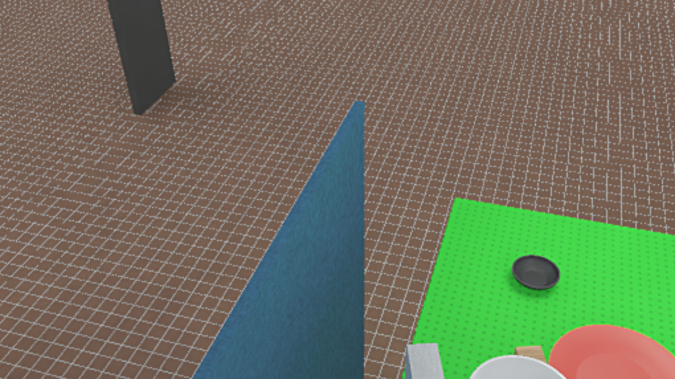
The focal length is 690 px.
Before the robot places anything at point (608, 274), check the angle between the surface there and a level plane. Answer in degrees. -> 0
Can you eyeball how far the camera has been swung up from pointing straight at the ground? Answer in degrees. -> 53
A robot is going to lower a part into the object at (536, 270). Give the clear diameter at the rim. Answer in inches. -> 3.0
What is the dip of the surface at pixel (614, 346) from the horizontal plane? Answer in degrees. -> 23
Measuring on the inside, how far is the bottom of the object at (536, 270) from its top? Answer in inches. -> 0.8
